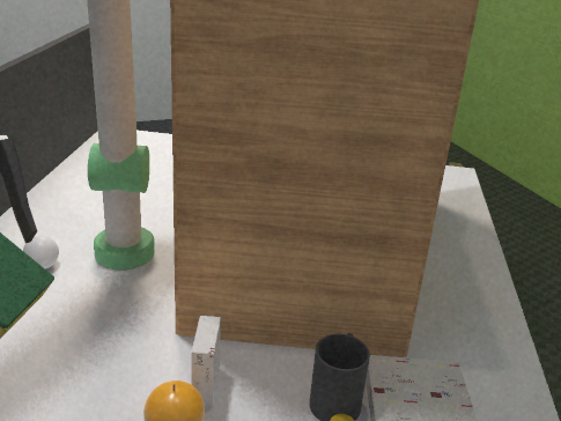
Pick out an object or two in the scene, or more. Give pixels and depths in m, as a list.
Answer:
- ball [43, 250]: 1.047 m
- mug [337, 383]: 0.784 m
- box [206, 357]: 0.791 m

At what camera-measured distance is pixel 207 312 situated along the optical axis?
927 mm

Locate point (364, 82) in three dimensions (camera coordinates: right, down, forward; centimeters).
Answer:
(10.2, -15.4, 74.6)

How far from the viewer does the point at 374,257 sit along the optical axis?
86.2 centimetres

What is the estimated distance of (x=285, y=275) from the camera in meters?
0.887

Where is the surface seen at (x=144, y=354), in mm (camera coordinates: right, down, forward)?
(-200, 210, 911)

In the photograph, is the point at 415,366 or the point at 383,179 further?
the point at 415,366

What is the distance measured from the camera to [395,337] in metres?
0.925

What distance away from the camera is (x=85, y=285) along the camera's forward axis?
104.8 centimetres

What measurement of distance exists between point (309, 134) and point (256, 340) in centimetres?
34.3

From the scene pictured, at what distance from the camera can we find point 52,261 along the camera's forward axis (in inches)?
41.91

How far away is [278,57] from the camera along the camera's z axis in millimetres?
738

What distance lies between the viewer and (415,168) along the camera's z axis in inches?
31.29

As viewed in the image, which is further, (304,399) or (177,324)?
(177,324)

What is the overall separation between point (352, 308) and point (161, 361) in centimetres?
28.6

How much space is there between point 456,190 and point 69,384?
97.9cm

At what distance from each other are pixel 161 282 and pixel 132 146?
23.9 centimetres

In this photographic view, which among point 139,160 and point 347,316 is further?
point 139,160
